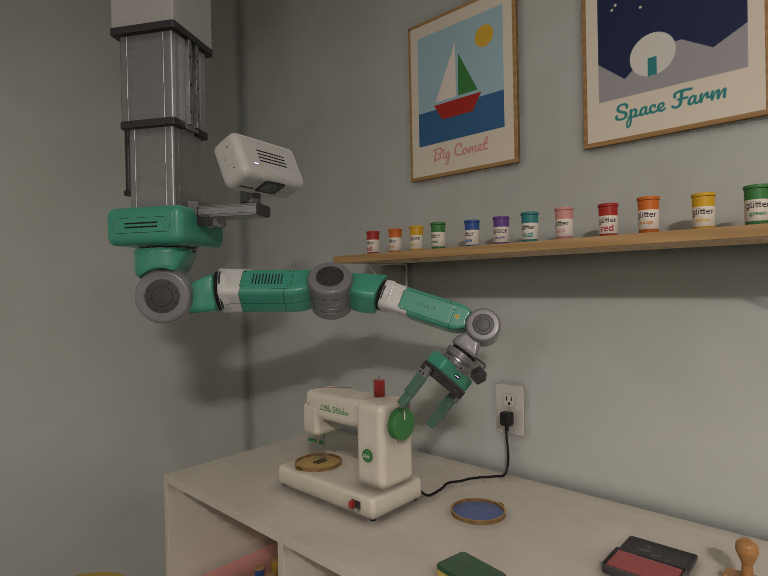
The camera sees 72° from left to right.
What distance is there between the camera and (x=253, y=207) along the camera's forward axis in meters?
1.086

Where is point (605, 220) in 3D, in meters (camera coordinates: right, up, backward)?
(0.435, 0.133, -1.028)

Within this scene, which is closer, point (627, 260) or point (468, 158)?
point (627, 260)

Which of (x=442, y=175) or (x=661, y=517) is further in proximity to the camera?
(x=442, y=175)

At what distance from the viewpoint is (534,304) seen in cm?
126.5

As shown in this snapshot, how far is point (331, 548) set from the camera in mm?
955

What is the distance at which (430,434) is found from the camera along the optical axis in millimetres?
1488

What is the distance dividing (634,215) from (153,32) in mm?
1080

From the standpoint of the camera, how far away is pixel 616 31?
1.112 meters

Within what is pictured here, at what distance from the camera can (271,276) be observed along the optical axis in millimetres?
1157

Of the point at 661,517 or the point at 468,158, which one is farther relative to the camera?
the point at 468,158

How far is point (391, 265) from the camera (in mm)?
1576

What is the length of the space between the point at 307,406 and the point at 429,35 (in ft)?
3.435

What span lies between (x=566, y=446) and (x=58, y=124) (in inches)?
68.12

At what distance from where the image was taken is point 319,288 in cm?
112.2

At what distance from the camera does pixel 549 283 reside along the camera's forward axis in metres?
1.238

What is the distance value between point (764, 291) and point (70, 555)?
1.991 metres

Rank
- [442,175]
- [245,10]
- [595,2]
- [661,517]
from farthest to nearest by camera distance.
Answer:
[245,10]
[442,175]
[595,2]
[661,517]

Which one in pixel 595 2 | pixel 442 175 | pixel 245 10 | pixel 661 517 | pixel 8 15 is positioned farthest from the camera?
pixel 245 10

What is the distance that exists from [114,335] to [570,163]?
149.6 centimetres

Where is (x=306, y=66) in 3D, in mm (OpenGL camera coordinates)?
(-271, 773, -1828)

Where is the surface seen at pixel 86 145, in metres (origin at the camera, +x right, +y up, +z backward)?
(-0.957, 0.458, -1.684)

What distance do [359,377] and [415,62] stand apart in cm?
96.1
